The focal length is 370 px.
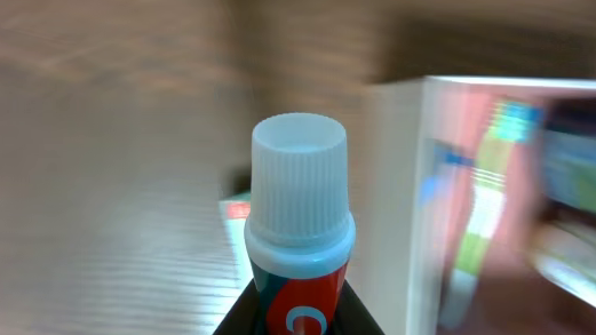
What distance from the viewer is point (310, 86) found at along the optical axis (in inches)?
10.31

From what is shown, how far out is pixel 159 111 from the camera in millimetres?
245

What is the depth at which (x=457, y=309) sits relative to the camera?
1.033 ft

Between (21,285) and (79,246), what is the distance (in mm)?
46

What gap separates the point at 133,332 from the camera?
26.6cm

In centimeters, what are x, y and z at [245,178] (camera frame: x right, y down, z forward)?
(-3.7, 0.8, 26.4)

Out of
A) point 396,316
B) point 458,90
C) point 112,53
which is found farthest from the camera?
point 396,316

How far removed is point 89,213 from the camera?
0.809ft

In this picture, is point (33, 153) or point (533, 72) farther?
point (533, 72)

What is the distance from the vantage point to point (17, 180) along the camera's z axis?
235 mm

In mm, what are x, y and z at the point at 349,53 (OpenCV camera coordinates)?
(36, -81, 263)

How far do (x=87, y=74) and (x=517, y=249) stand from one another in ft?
1.15

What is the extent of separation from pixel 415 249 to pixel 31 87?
29.6 centimetres

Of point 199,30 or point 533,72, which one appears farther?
point 533,72

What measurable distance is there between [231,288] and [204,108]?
133mm

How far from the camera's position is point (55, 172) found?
238 millimetres

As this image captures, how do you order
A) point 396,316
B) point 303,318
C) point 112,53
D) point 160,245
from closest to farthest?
point 303,318, point 112,53, point 160,245, point 396,316

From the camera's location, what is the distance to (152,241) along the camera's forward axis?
258 mm

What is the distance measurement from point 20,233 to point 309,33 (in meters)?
0.24

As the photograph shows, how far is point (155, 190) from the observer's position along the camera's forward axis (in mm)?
253

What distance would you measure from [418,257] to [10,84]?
312mm

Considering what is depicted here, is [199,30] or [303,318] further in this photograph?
[199,30]

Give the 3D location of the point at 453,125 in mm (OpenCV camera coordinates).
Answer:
(119, -33, 287)
